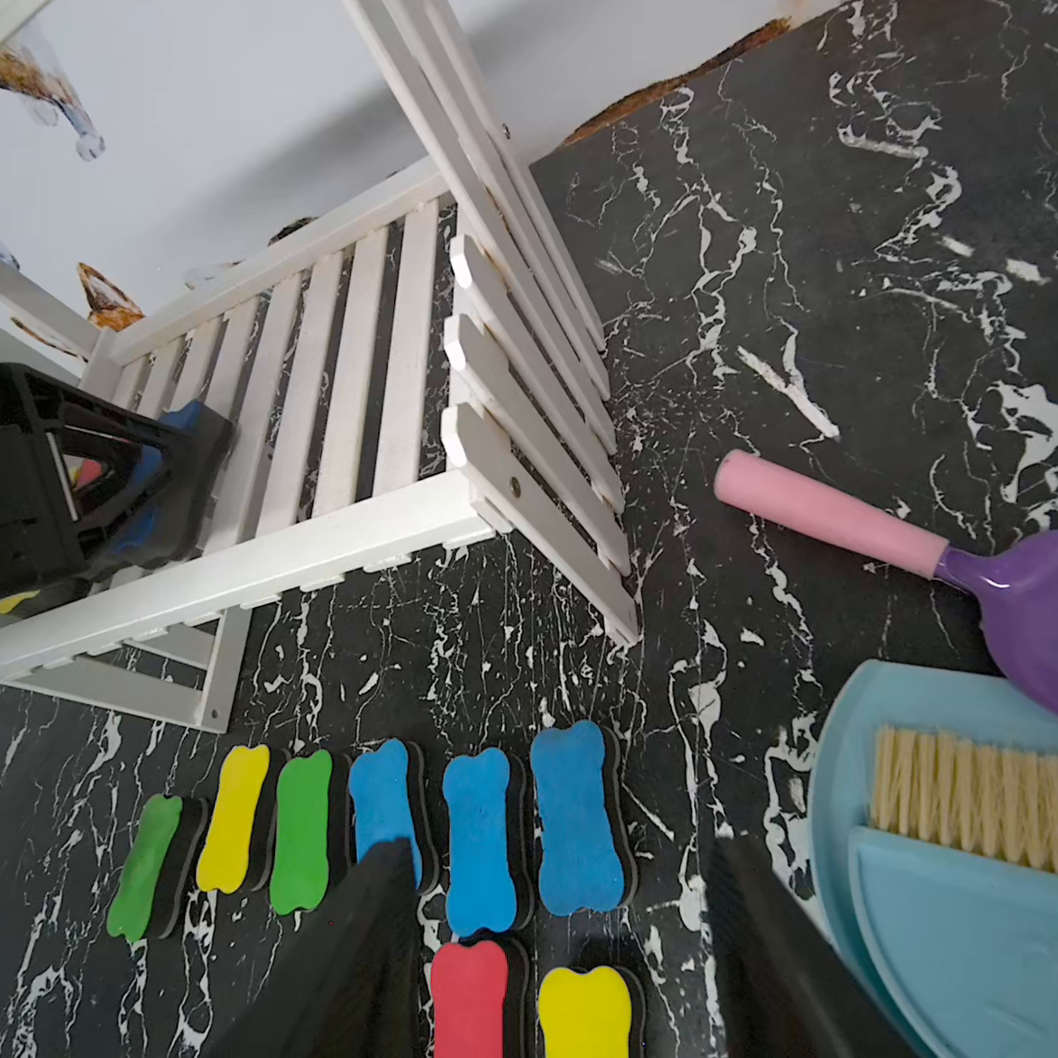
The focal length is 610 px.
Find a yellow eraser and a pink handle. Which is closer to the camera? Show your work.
Yellow eraser: pixel (591, 1003), depth ≈ 24.1 cm
Pink handle: pixel (771, 492), depth ≈ 28.6 cm
Compare the depths: 24.1 < 28.6
Answer: yellow eraser
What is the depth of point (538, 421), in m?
0.239
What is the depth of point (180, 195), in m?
0.580
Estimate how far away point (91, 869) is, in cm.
41.0
